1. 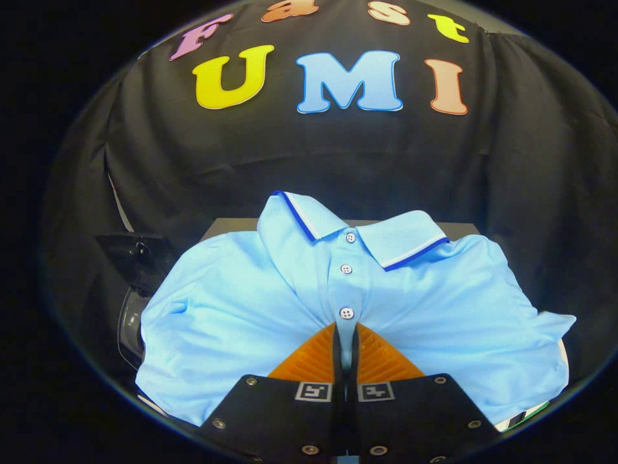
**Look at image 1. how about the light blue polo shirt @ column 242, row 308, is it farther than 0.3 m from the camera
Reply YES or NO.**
NO

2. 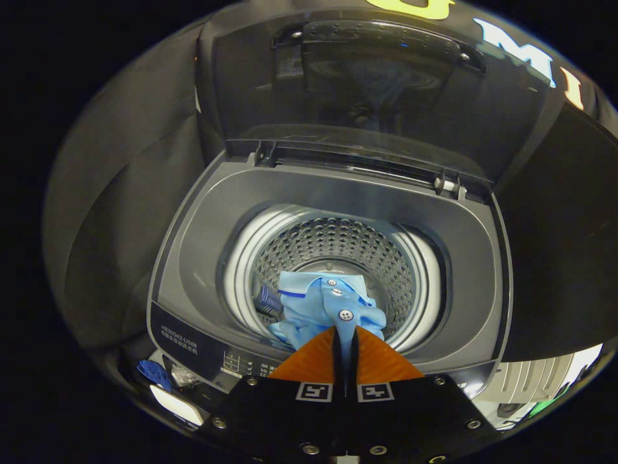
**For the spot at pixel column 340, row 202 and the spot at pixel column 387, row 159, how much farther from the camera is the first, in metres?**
approx. 0.037 m

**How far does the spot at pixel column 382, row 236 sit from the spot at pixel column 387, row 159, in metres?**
approx. 0.103 m

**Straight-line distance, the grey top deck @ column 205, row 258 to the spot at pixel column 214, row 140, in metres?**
approx. 0.568 m

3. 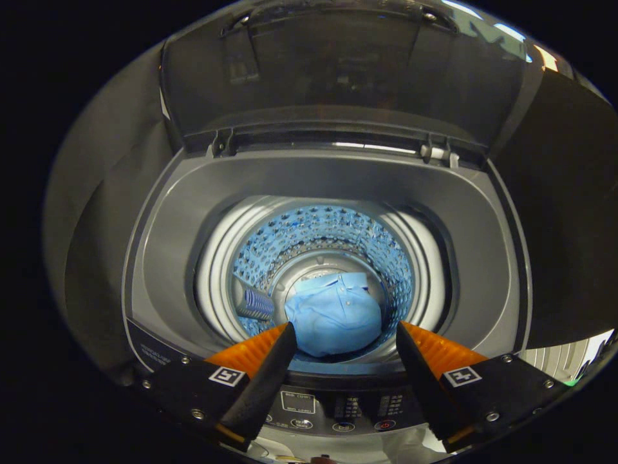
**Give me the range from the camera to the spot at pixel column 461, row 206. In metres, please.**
approx. 0.146 m

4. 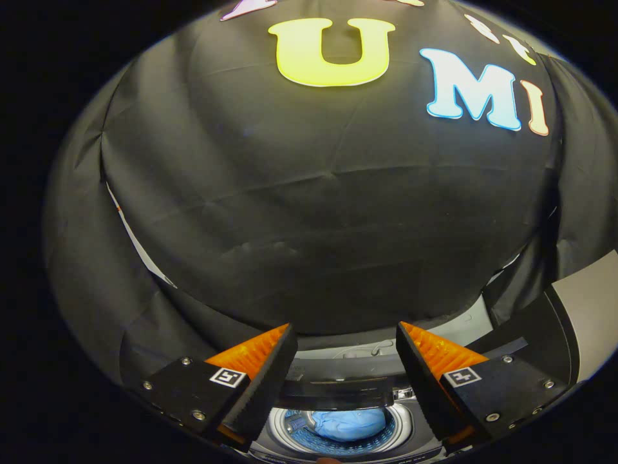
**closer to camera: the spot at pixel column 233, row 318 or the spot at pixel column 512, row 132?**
the spot at pixel column 512, row 132

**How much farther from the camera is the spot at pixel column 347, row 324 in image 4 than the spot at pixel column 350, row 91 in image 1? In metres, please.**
0.321 m

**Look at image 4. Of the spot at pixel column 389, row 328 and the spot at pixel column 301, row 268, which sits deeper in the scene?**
the spot at pixel column 389, row 328

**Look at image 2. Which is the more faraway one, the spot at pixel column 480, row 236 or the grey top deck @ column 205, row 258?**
the grey top deck @ column 205, row 258

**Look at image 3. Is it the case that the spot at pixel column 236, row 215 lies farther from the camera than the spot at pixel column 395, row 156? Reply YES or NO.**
YES

